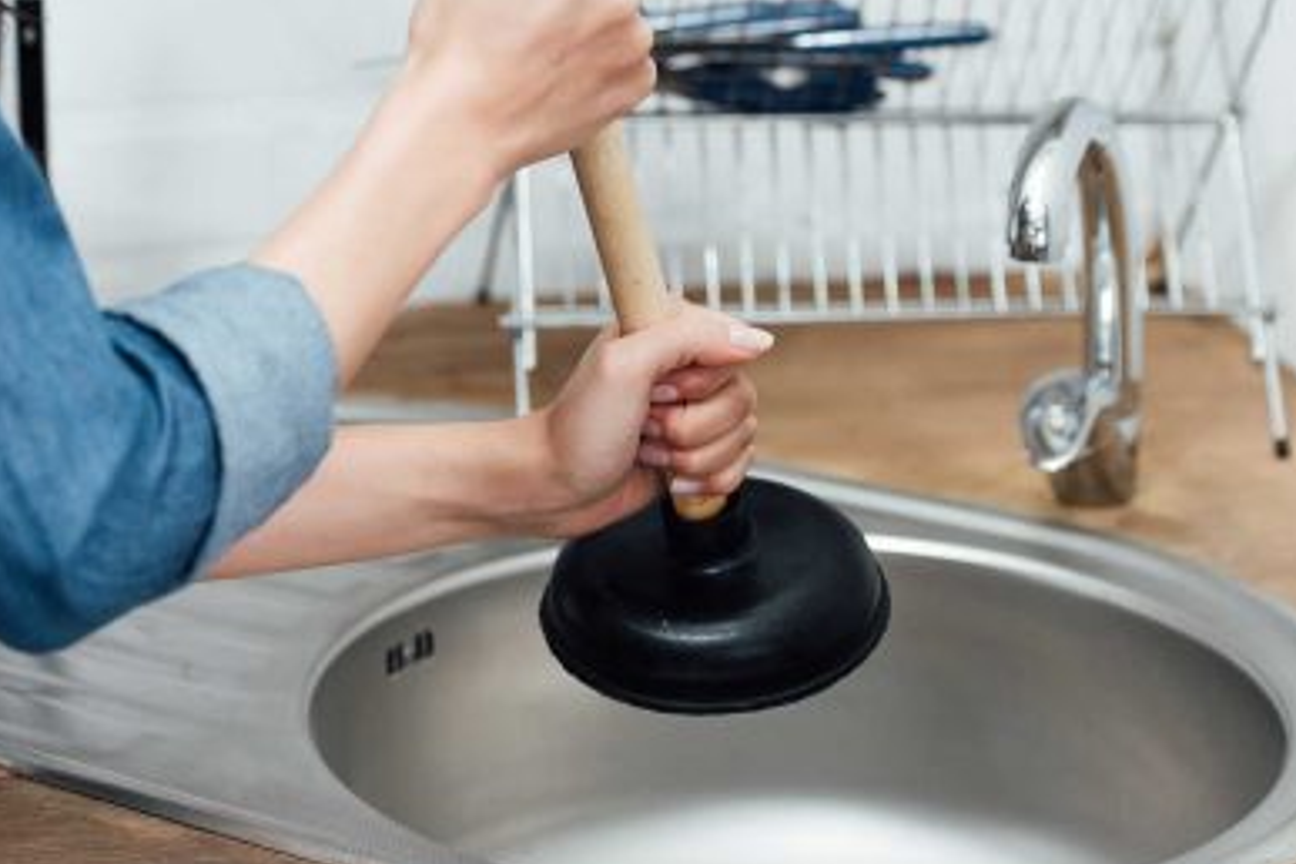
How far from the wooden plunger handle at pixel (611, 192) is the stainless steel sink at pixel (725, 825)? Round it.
53 cm

